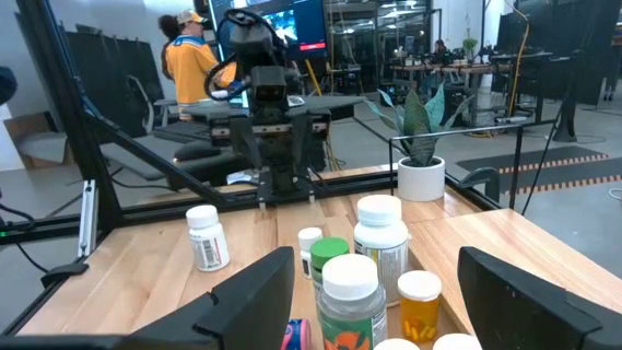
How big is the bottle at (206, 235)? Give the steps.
True span ≈ 10.2 cm
Opposite edges: (200, 205), (215, 270)
Apparent span = √((215 − 200)² + (270 − 205)²) = 67 px
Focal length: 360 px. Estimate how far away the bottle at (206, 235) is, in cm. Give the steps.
Distance from the camera = focal length × true span / apparent span = 360 × 10.2 / 67 = 54.8 cm
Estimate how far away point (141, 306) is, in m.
0.475
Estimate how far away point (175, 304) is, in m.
0.472
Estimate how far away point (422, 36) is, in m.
4.641
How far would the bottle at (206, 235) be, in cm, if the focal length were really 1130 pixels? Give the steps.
Distance from the camera = focal length × true span / apparent span = 1130 × 10.2 / 67 = 172.0 cm
